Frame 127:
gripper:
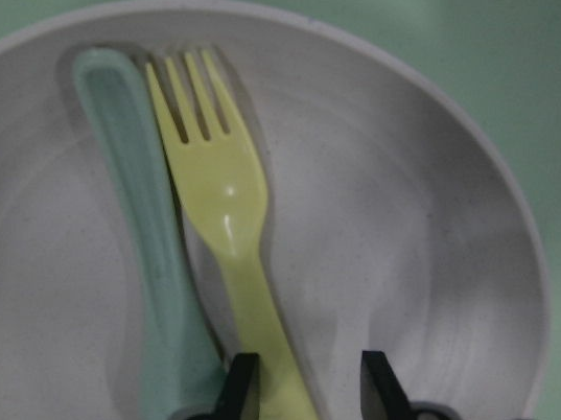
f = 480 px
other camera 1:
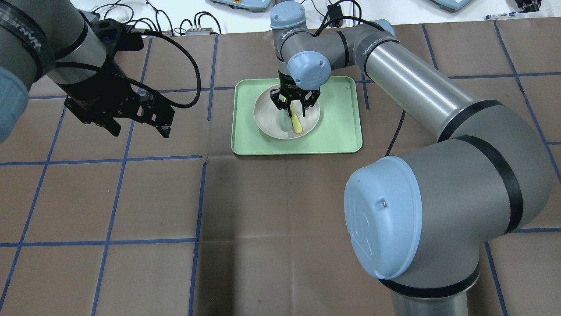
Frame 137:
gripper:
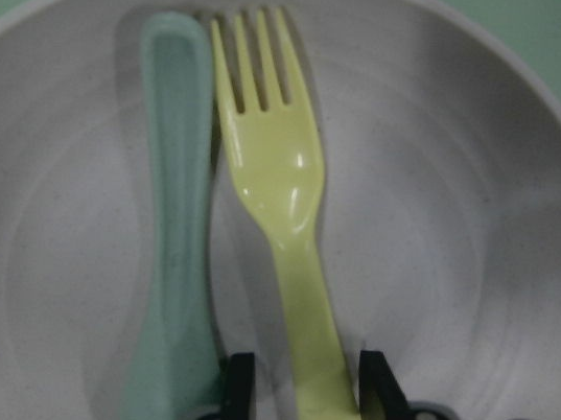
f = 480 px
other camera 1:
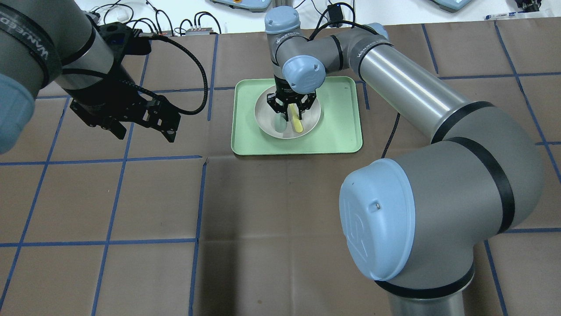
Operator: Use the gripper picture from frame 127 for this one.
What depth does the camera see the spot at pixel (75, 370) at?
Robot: 15.7 centimetres
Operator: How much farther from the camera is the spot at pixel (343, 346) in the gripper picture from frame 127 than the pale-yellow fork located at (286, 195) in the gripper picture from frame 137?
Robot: 3.6 centimetres
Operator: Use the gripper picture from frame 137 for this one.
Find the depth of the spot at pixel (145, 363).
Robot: 14.5 centimetres
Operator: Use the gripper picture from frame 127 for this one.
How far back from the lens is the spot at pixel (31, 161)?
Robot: 13.5 centimetres
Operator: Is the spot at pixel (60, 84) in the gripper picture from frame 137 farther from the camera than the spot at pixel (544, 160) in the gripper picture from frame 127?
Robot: Nope
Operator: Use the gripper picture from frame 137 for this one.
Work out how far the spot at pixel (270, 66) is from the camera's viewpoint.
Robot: 12.0 centimetres
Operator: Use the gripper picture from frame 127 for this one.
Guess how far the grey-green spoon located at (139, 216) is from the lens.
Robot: 13.7 centimetres
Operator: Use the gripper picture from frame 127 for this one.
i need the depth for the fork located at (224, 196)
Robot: 13.5 centimetres
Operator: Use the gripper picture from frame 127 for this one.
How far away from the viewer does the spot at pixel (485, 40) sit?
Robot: 14.0 centimetres
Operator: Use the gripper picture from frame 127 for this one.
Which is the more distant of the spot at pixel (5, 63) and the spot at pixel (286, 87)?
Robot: The spot at pixel (286, 87)
